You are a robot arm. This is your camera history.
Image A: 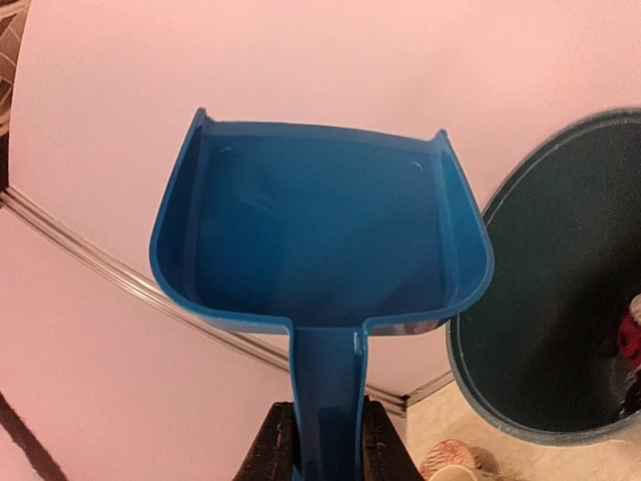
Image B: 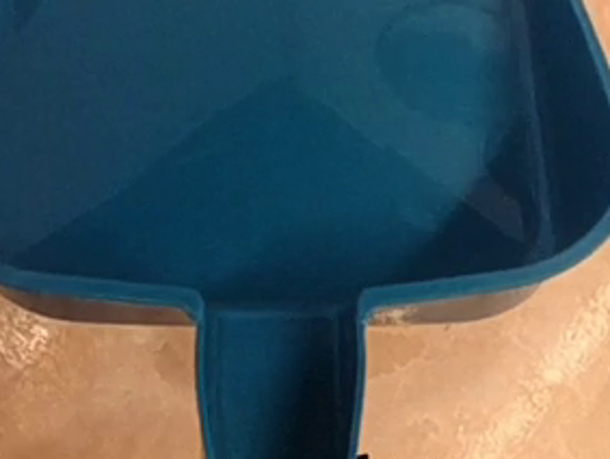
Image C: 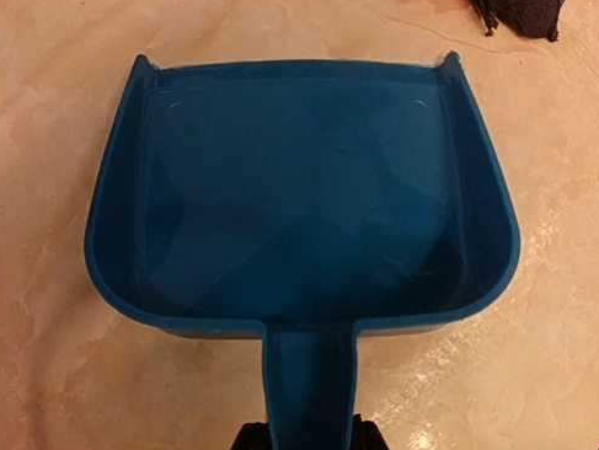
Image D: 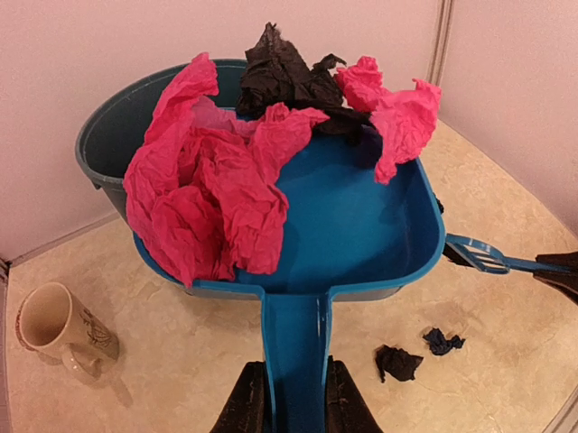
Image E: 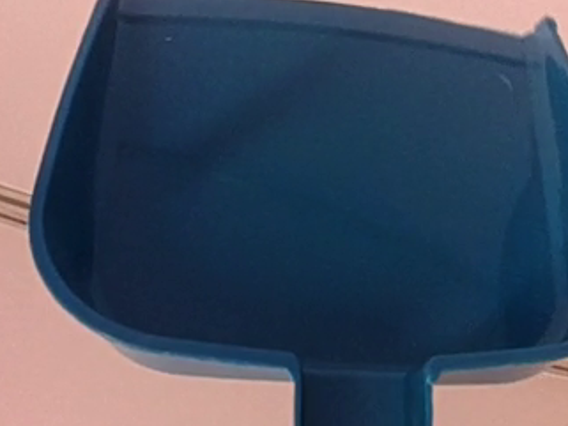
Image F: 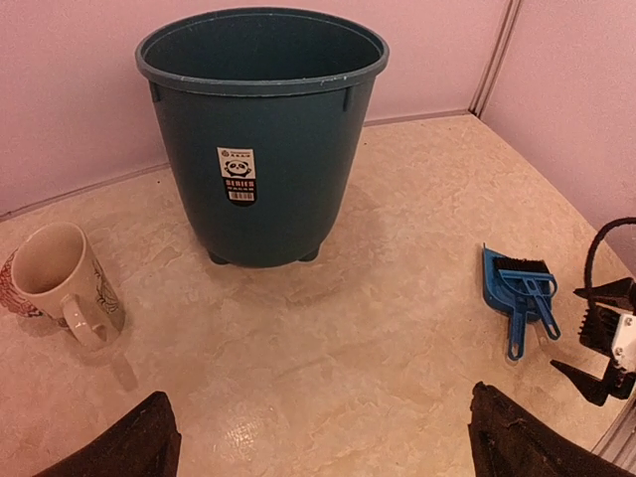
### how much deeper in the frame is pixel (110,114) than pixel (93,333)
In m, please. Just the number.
0.215

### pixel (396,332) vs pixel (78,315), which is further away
pixel (396,332)

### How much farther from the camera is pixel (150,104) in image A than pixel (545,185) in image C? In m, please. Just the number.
0.243

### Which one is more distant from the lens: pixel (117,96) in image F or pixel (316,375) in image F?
pixel (117,96) in image F

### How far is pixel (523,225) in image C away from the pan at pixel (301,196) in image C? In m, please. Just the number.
0.091

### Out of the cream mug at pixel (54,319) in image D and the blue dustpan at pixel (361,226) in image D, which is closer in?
blue dustpan

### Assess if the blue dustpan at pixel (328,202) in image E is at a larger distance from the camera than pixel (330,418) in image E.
yes

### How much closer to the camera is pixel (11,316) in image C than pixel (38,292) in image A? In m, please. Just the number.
0.318

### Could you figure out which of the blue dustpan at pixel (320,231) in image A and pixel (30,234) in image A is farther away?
pixel (30,234) in image A

